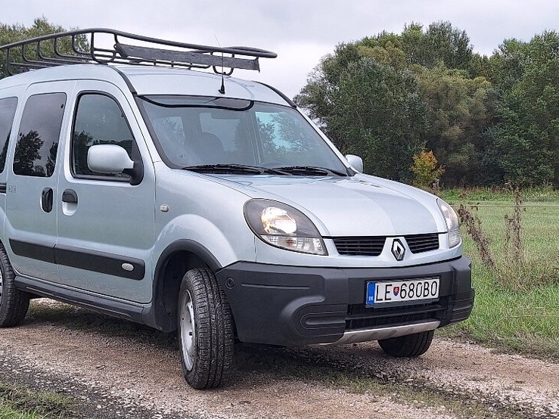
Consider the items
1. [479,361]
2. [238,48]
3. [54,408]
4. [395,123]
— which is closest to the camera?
[54,408]

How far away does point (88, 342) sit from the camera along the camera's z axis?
20.4ft

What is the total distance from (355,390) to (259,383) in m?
0.61

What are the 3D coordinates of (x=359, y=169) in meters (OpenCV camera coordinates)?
(0.62, -0.31, 6.13)

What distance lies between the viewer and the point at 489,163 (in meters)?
61.5

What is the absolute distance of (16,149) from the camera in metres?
6.79

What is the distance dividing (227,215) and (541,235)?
9.68 metres

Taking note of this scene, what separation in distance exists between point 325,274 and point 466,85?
61398 millimetres

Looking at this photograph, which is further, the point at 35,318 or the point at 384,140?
the point at 384,140

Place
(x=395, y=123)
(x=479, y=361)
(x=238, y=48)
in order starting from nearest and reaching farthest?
(x=479, y=361), (x=238, y=48), (x=395, y=123)

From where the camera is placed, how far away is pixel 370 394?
4.62 meters

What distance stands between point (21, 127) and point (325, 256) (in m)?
3.55

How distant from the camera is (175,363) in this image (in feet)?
18.0

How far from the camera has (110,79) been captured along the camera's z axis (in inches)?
230

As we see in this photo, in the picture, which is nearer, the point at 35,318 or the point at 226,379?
the point at 226,379

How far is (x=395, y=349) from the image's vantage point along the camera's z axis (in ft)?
18.6

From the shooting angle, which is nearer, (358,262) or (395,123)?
(358,262)

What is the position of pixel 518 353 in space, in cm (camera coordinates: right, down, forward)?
(172, 104, 570)

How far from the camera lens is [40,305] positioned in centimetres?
825

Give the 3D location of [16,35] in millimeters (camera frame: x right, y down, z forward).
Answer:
(-22354, -14746, 67625)

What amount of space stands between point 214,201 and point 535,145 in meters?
57.4

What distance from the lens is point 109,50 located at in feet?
21.4

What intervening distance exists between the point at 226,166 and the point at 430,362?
195cm
